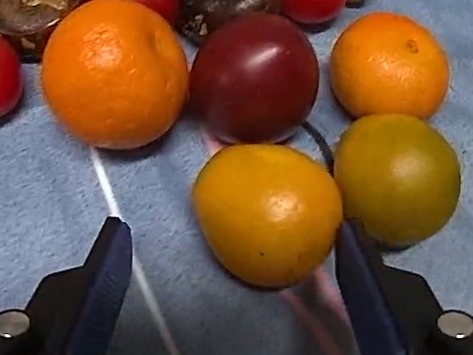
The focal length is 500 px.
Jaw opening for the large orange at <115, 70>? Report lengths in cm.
It's about 4.2 centimeters across.
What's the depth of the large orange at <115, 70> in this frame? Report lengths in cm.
Looks like 13.0 centimeters.
